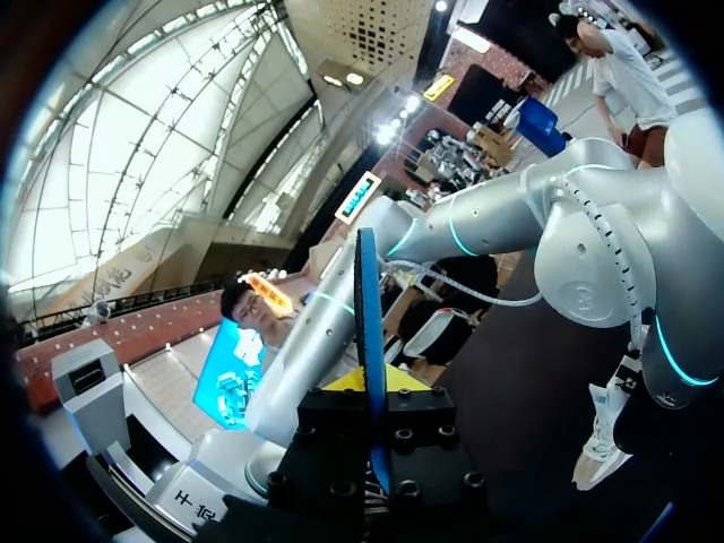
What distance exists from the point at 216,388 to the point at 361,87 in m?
7.087

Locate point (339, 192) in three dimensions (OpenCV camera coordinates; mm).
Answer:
(-1234, -2783, 7349)

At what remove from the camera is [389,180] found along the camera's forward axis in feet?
22.800

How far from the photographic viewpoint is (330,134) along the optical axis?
591.4 centimetres

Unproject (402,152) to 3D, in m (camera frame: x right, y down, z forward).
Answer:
(0.726, -3.778, 6.405)

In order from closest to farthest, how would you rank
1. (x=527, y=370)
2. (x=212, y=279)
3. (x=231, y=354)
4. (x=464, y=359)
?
1. (x=527, y=370)
2. (x=464, y=359)
3. (x=231, y=354)
4. (x=212, y=279)

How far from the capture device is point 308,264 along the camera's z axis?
25.723 feet

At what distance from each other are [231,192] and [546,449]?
20.989ft

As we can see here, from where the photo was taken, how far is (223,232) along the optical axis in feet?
16.339

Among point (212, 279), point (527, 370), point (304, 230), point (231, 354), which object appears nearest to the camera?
point (527, 370)

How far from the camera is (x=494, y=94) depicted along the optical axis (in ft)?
13.902

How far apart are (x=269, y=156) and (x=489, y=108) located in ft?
19.115

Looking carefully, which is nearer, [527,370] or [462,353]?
[527,370]

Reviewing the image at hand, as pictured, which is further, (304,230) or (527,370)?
(304,230)

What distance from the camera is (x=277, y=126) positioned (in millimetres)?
4713

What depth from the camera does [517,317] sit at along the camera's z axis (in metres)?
0.704

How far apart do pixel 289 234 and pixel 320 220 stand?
116.1 cm

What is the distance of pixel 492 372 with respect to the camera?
65.5 cm

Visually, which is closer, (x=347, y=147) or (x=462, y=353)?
(x=462, y=353)

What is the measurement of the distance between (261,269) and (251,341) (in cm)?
650.9

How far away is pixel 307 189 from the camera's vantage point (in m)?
6.653

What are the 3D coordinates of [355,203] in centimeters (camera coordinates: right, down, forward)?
(-69.6, -237.5, 724.1)

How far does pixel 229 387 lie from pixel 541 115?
13.397 ft
